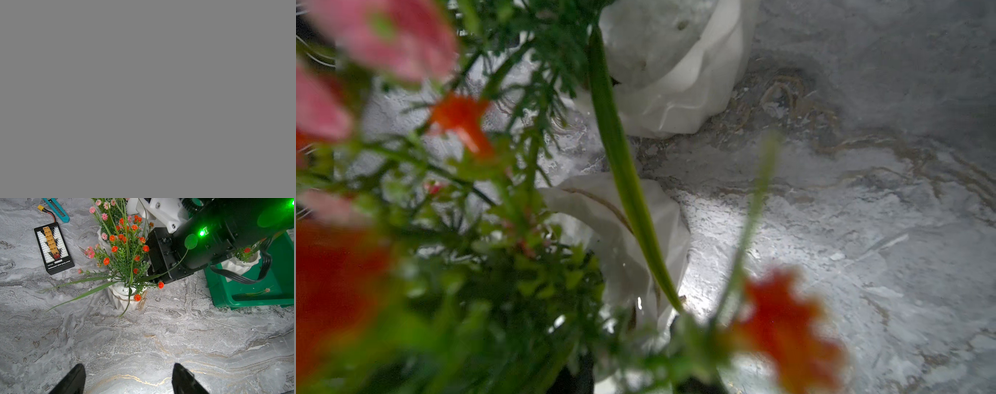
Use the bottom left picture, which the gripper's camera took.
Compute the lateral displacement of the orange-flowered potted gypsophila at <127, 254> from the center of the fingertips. Left 0.3 cm
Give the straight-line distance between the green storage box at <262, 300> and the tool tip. 35.6 cm
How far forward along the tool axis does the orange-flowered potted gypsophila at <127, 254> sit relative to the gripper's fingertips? 12.8 cm
